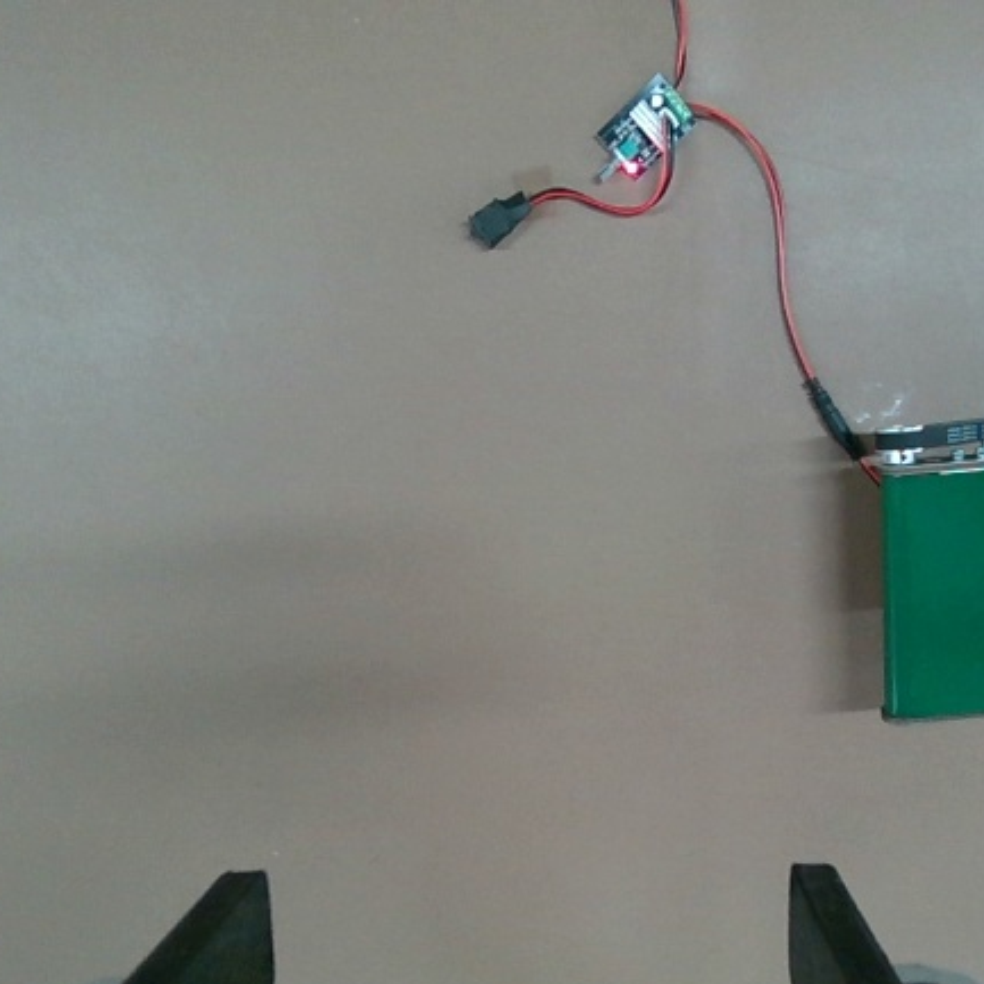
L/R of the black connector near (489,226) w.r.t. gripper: left
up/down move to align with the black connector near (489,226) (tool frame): up: 22.7 cm
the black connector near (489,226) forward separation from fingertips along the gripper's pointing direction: 38.3 cm
